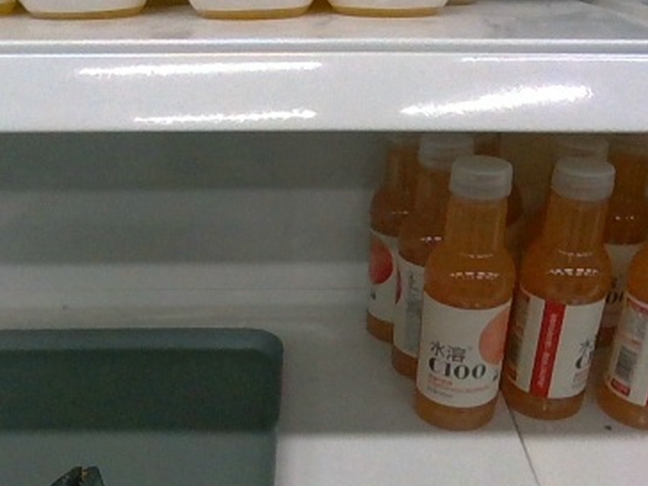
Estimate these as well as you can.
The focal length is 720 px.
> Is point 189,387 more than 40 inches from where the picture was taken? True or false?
false
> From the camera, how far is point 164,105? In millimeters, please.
~276 millimeters
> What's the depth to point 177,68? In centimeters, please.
~27.1 centimeters
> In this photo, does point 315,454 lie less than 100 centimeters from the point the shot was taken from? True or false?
true
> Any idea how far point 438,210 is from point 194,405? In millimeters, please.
~238 millimeters
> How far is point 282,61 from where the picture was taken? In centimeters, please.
~27.5 centimeters
